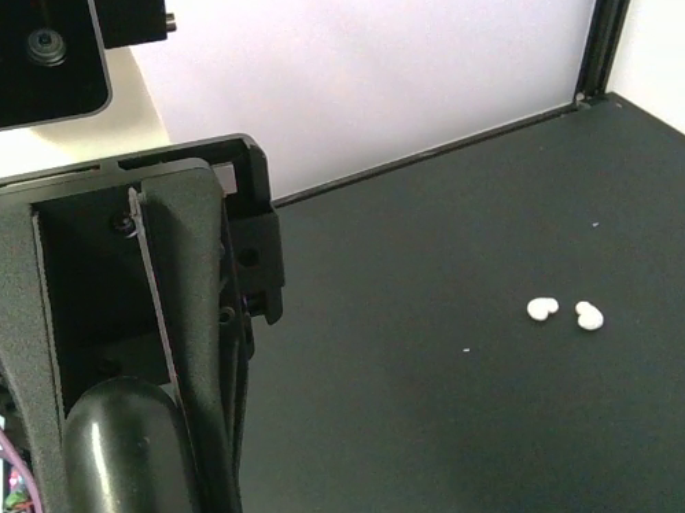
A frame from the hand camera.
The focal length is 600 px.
Need depth of the point at 533,391 from the camera. No need to be exact. 53cm
Measure the straight-line distance from the point at 533,391 to the point at 541,158. No need to be exact. 34cm
depth of the point at 243,168
No need to be exact. 17cm
Give me the depth of the point at 147,147. No need to be exact. 17cm
At what distance from the camera does the point at 633,39 appear? No need to be exact. 82cm
does the point at 337,126 sit further than 180cm away from the lens
(Y/N) N
From the camera's point of view, is the point at 541,158 or the point at 17,373 farther away? the point at 541,158
